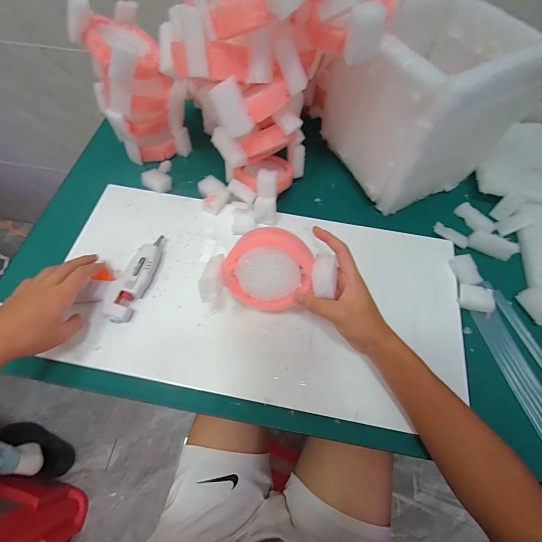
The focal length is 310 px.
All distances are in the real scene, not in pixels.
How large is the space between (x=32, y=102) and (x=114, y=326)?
0.802 meters

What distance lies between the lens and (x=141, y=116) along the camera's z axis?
0.508 m

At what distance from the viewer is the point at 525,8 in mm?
520

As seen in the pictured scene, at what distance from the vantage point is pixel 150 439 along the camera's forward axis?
1047mm

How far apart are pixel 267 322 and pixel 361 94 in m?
0.360

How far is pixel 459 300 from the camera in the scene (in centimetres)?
45.5

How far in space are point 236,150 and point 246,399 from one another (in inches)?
13.64

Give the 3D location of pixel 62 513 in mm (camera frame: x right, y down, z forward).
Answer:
(-600, 696, 881)

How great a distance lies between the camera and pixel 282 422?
0.387 meters

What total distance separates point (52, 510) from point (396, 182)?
3.972 feet

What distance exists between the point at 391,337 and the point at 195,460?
0.346 meters

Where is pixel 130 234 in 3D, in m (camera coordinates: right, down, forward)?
(-0.229, -0.060, 0.500)

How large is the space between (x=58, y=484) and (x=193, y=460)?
799mm

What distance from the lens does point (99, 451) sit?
41.12 inches

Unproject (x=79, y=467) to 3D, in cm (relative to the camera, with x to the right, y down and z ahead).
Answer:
(-63.8, 65.6, 102.3)

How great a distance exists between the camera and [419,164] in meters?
0.441

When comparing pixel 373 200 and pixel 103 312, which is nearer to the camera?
pixel 103 312

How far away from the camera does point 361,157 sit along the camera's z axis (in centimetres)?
51.7

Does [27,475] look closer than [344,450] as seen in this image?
No

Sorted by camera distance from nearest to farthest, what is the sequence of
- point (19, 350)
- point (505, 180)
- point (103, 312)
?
point (19, 350), point (103, 312), point (505, 180)

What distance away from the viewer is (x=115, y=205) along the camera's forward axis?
20.60 inches

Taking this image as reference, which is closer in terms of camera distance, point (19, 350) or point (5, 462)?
point (19, 350)

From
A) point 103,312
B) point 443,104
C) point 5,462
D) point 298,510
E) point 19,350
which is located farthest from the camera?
point 5,462
